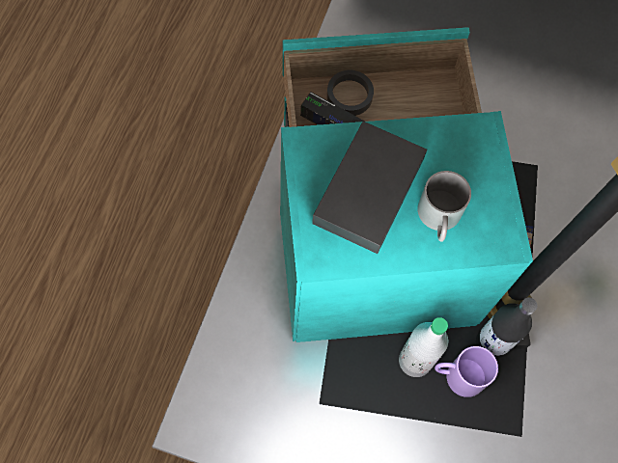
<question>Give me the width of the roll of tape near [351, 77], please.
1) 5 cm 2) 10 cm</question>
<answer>2</answer>
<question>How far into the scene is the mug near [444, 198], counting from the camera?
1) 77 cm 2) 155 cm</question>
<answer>2</answer>
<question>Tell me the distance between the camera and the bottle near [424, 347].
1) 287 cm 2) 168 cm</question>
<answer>2</answer>
